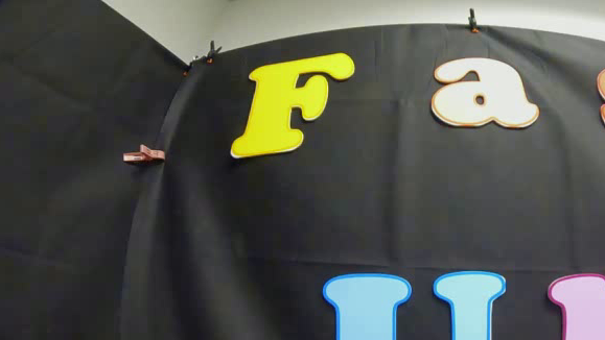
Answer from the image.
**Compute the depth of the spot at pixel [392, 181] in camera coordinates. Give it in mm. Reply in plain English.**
About 612 mm.

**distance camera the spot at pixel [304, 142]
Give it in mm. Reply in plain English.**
726 mm.

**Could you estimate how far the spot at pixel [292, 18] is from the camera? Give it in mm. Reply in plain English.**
I'd estimate 1062 mm.

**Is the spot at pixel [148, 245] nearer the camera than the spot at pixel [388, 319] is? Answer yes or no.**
no

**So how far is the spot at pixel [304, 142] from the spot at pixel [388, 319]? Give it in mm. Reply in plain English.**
Close to 443 mm.

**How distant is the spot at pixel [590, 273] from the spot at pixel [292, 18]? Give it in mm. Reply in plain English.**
That's roughly 1174 mm.

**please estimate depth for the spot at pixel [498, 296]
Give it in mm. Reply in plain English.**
About 440 mm from the camera.

